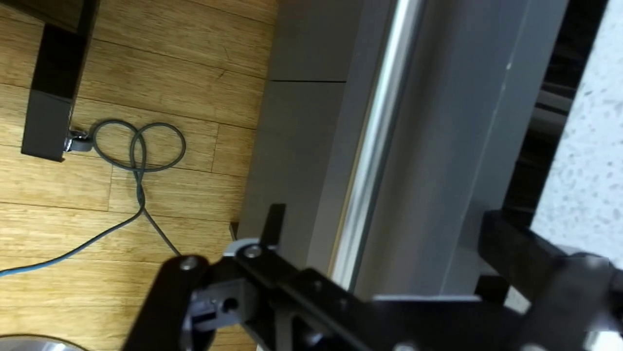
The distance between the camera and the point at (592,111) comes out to 14.3 cm.
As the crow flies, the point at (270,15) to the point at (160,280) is 92.4 cm.
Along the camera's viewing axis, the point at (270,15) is 90.9 cm out.
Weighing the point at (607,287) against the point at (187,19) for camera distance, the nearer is the point at (607,287).
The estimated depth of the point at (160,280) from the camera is 10.0 cm.
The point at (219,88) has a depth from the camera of 91.5 cm.
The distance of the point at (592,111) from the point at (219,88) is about 87.3 cm.
